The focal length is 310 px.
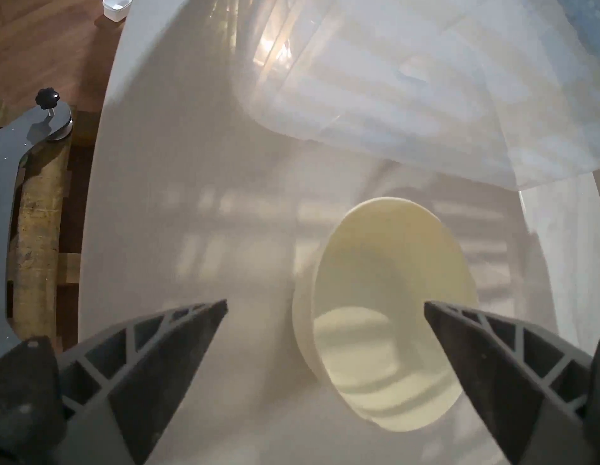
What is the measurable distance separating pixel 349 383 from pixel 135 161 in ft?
0.563

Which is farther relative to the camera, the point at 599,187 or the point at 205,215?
the point at 599,187

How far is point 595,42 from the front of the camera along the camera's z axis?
0.095 metres

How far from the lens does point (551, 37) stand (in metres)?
0.100

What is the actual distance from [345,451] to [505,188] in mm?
319

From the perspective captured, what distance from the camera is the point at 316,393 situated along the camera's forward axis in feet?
0.566

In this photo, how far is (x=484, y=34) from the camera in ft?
0.344

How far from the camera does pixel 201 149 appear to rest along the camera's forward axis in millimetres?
176

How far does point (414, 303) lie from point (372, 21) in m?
0.173

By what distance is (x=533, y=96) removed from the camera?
143mm

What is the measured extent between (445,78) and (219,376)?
0.604 feet

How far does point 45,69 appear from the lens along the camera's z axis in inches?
35.26

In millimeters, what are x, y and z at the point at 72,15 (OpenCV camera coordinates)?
(-886, -811, 979)

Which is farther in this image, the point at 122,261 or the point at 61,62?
the point at 61,62

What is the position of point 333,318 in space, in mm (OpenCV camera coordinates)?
(20, 53, 187)

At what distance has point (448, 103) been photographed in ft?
0.514

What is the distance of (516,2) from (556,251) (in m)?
0.404

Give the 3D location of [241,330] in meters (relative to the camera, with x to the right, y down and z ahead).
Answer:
(-0.031, 0.052, 0.163)

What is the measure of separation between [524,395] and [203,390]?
5.41 inches

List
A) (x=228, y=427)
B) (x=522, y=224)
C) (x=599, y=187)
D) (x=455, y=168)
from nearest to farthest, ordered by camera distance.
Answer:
(x=228, y=427) → (x=455, y=168) → (x=522, y=224) → (x=599, y=187)

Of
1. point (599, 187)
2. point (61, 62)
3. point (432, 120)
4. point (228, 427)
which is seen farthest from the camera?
point (61, 62)

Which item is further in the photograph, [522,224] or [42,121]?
[42,121]

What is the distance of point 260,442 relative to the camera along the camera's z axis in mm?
153
